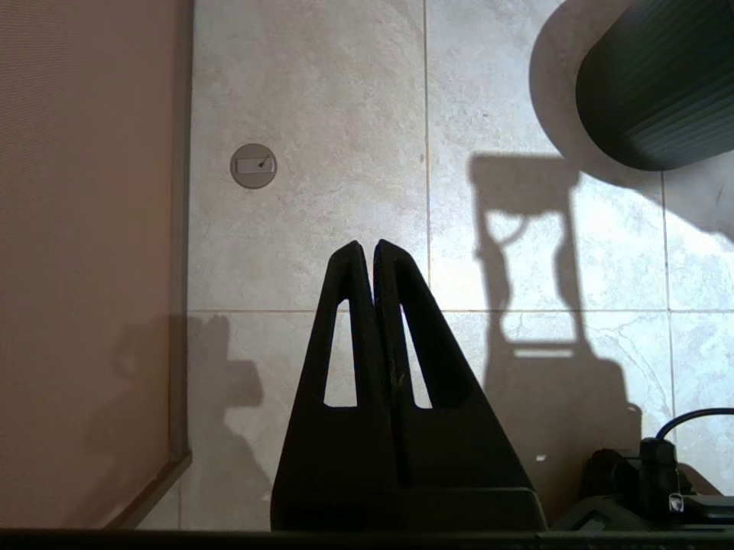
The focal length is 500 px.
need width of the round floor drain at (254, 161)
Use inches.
2.3 inches
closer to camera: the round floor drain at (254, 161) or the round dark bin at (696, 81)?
The round dark bin
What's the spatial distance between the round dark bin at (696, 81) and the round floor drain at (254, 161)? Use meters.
0.465 meters
